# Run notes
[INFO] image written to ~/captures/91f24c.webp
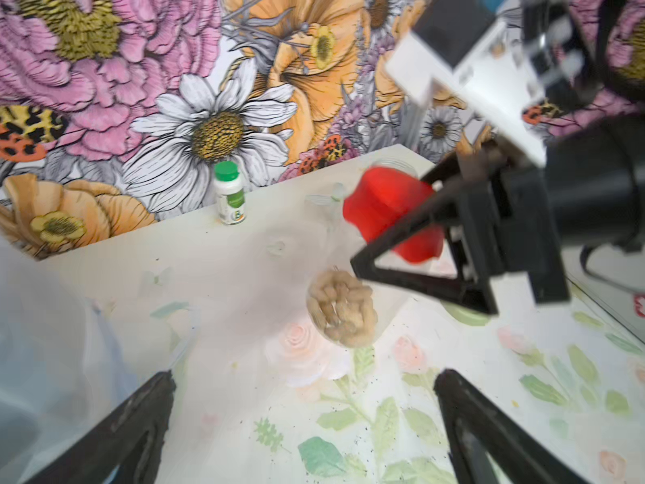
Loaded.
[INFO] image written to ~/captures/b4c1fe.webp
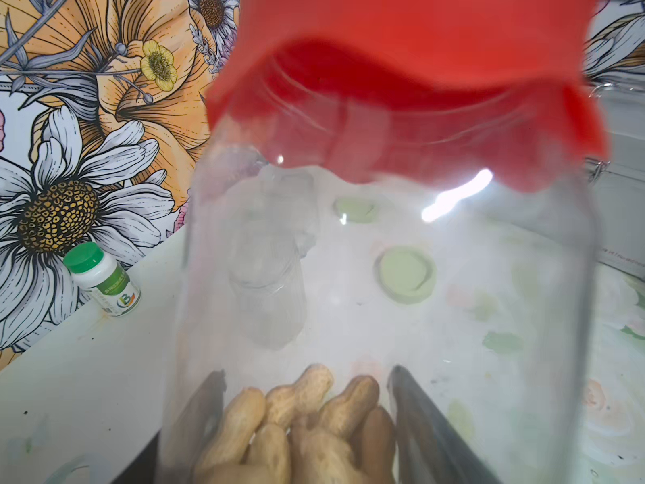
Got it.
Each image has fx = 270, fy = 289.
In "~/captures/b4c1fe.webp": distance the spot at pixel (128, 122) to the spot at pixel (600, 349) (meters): 0.68
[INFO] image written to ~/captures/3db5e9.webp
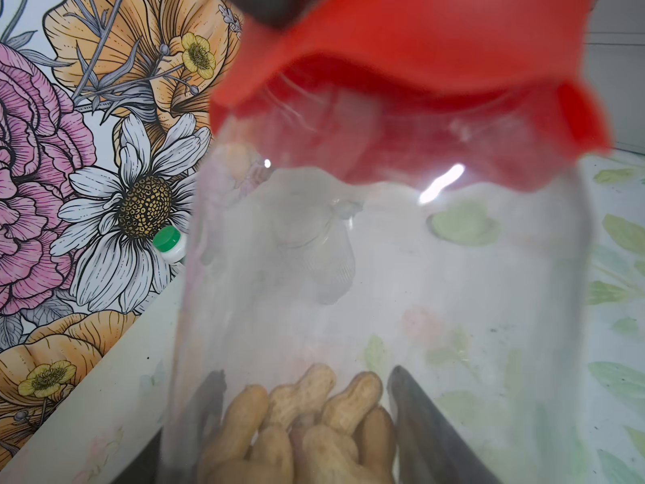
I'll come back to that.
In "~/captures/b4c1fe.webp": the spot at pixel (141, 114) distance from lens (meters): 0.41
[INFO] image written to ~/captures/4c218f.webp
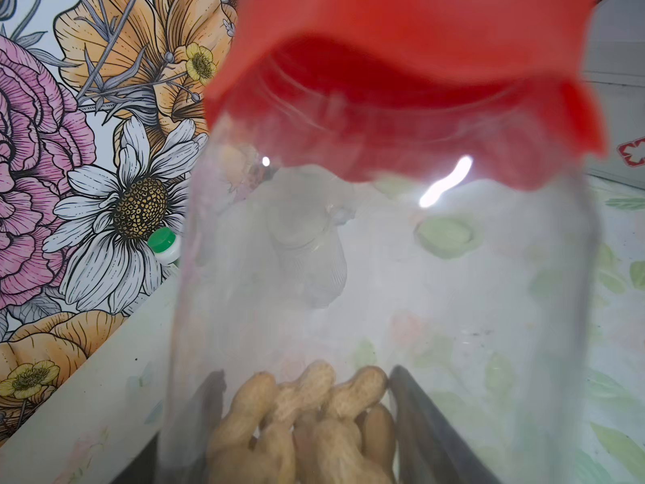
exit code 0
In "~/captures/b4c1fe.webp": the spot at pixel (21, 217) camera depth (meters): 0.32
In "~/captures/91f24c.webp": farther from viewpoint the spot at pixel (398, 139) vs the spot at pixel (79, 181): spot at pixel (398, 139)
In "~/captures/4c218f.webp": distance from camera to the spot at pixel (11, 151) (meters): 0.31
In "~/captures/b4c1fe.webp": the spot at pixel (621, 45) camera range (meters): 0.42
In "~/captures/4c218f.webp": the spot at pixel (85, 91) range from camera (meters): 0.35
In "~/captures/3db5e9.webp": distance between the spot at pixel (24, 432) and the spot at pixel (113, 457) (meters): 0.18
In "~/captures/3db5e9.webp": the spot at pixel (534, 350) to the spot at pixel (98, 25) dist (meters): 0.63
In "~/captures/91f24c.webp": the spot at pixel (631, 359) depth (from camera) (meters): 0.41
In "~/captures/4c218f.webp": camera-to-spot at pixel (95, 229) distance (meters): 0.40
